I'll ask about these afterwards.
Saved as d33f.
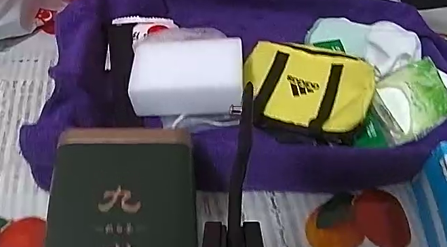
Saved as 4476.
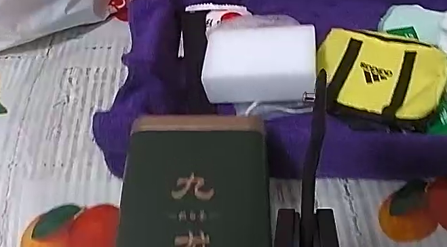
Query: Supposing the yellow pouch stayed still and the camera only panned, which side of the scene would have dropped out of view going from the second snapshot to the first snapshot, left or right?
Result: Left
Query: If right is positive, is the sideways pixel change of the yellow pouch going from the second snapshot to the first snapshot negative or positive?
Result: Negative
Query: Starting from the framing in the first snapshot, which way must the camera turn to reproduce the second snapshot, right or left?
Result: Left
